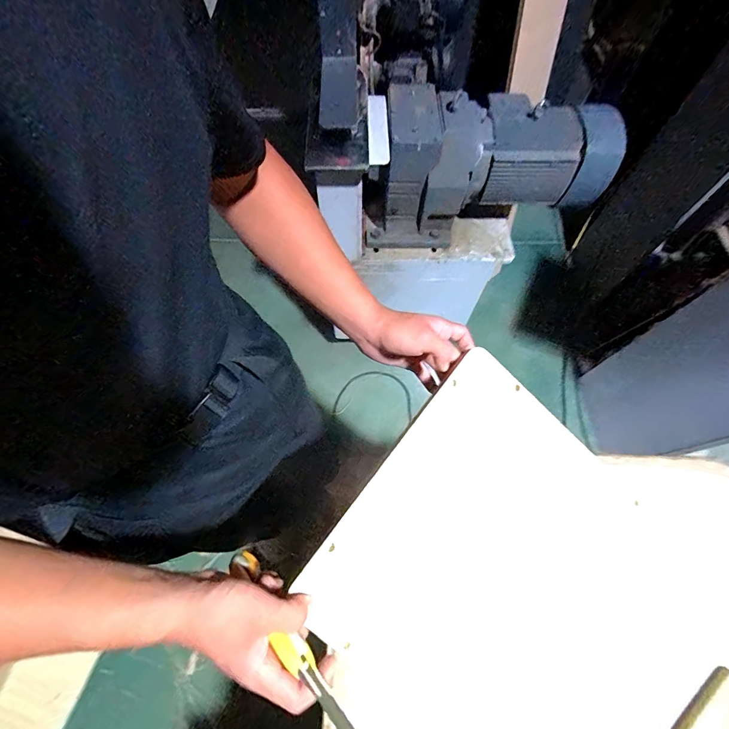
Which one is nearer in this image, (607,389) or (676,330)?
(676,330)

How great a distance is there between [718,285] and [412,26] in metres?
1.07

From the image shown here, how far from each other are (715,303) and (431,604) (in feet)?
3.82

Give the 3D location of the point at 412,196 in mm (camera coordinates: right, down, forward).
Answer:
(130, -461, 1000)

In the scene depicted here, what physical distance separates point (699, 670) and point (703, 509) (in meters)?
0.19

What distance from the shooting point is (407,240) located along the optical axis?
1091mm

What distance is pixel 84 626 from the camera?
286 millimetres

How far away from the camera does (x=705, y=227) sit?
1441 millimetres

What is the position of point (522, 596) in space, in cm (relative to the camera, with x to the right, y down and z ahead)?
(20.0, 29.4, 46.3)

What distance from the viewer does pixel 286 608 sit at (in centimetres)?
31.7

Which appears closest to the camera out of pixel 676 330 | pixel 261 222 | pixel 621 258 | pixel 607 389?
pixel 261 222

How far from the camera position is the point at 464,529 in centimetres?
49.1

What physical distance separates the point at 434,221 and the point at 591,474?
812mm

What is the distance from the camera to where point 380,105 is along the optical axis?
35.57 inches

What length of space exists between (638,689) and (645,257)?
1.71m

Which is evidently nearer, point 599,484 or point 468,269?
point 599,484

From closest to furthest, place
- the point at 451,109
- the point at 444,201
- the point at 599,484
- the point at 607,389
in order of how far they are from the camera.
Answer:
the point at 599,484
the point at 451,109
the point at 444,201
the point at 607,389

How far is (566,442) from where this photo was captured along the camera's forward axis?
0.47 metres

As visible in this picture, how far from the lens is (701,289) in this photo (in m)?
1.05

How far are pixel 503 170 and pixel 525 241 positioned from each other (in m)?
1.20

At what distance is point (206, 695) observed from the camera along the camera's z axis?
115.3cm

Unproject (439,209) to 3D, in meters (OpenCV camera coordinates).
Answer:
(0.212, -0.438, 1.030)

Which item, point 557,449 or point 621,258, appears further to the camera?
point 621,258
